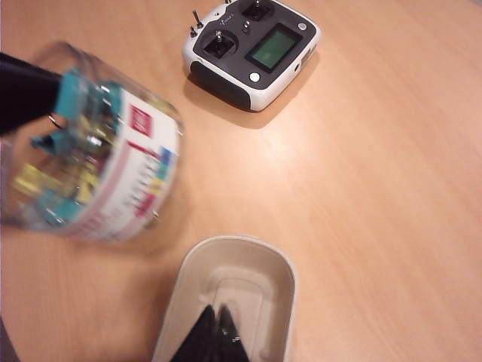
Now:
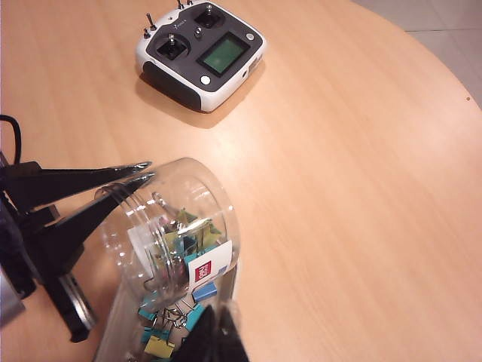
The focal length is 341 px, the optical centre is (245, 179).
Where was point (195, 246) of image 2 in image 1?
moved
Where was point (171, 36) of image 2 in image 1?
[218, 33]
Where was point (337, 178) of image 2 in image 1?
[406, 180]
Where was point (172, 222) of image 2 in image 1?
moved
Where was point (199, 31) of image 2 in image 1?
[247, 25]
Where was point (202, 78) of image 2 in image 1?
[252, 75]
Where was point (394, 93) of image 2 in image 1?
[471, 79]
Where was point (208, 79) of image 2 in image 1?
[257, 76]
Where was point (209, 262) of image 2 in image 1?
moved
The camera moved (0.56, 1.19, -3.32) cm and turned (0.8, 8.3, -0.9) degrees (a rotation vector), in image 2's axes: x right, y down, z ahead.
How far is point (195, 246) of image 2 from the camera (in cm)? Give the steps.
In image 1: it moved, so can't triangulate
Estimated depth ≈ 24.4 cm
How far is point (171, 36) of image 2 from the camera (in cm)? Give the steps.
In image 1: (218, 33)
Lens distortion: small
Corrected for the turn = (218, 33) rotated by (-0.8, -8.3, 0.9) degrees = (170, 35)
Shift in x = 170 − 171 = -1 px, too small to triangulate
Estimated depth ≈ 50.3 cm
